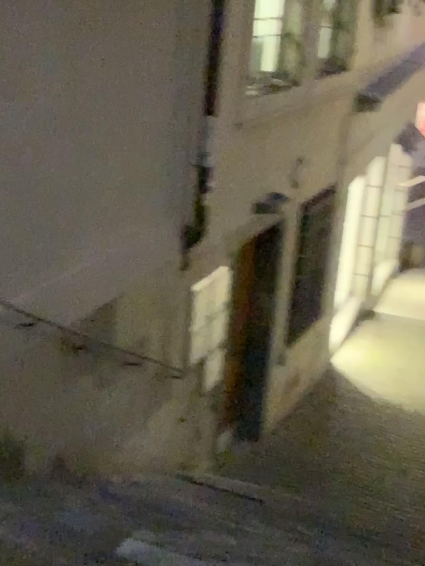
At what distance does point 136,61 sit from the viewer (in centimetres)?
436

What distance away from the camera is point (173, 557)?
2.86 m

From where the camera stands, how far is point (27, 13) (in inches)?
135

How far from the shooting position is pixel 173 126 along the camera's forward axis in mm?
4923

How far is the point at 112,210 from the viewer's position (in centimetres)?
446

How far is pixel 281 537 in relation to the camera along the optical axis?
404cm

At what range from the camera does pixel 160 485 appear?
468 cm

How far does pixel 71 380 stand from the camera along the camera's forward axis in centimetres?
436

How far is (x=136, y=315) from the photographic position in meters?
4.87
